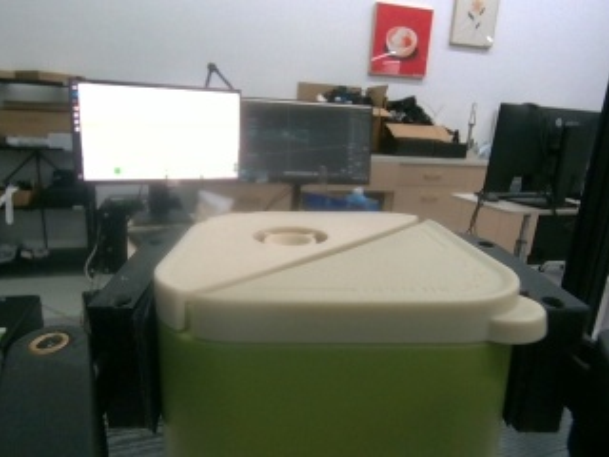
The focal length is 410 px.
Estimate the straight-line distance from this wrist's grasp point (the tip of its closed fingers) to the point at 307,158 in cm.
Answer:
154.3

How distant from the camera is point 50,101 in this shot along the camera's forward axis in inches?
97.60

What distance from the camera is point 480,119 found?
11.412 ft

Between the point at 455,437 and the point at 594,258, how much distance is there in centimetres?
141.2

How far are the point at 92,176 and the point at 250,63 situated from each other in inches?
69.34

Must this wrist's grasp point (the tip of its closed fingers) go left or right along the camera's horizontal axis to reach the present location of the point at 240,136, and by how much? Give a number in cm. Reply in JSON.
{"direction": "left", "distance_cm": 24.6}

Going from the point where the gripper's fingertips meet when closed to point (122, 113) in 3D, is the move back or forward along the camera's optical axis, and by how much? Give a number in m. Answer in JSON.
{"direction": "forward", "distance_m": 1.282}

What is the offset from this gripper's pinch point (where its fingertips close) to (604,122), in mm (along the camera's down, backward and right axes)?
(-294, -1058, 806)

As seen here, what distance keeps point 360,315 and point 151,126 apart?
153.2 cm

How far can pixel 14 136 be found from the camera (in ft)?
7.669

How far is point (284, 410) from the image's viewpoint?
6.6cm

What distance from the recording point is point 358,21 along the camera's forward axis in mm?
3024

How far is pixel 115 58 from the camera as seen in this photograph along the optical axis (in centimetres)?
254.7

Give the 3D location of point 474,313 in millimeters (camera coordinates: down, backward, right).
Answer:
(13, -65, 26)

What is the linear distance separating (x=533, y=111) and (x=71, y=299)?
95.63 inches

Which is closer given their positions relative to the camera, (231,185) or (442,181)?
(231,185)

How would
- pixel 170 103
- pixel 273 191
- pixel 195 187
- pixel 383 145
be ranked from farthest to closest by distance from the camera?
1. pixel 383 145
2. pixel 273 191
3. pixel 195 187
4. pixel 170 103

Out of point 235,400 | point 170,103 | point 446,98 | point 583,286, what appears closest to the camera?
point 235,400

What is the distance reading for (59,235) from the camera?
2708mm

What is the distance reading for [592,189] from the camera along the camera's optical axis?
3.985ft

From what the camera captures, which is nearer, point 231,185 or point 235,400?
point 235,400

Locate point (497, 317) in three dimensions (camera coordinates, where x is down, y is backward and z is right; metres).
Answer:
(0.014, -0.066, 0.030)

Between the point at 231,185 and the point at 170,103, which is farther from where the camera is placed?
the point at 231,185

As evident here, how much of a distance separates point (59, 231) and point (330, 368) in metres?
3.126

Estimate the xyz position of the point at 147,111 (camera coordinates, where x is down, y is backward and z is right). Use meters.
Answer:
(-0.415, -1.426, -0.557)

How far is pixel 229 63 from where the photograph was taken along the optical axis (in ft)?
9.149

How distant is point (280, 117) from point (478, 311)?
1583 millimetres
